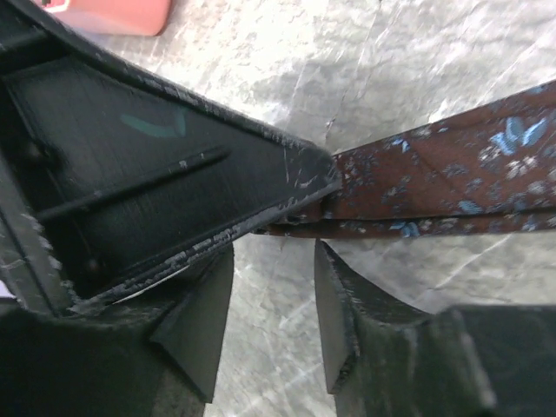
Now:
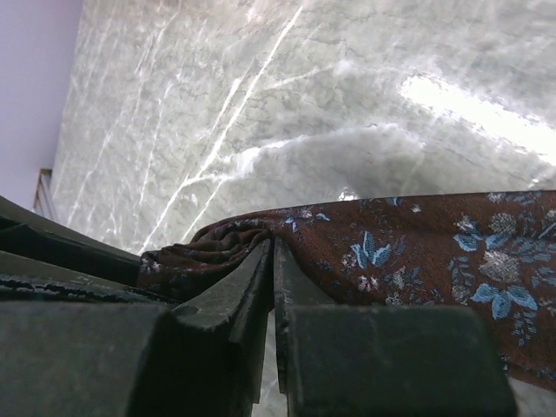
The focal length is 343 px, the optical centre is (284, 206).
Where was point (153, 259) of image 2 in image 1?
moved
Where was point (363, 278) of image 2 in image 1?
moved
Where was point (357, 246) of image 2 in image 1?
moved
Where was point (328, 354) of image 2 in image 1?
on the gripper
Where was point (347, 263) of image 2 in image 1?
moved
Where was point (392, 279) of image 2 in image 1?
moved
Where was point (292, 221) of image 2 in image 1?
moved
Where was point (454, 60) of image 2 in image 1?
[299, 64]
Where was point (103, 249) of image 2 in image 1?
moved
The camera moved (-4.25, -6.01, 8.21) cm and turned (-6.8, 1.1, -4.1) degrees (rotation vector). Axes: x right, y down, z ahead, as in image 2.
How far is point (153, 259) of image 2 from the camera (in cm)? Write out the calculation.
Same point in image 1: it moved, so can't triangulate
Estimated depth ≈ 11.0 cm
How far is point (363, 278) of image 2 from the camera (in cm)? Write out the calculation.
Same point in image 1: it moved, so can't triangulate
Estimated depth ≈ 11.1 cm
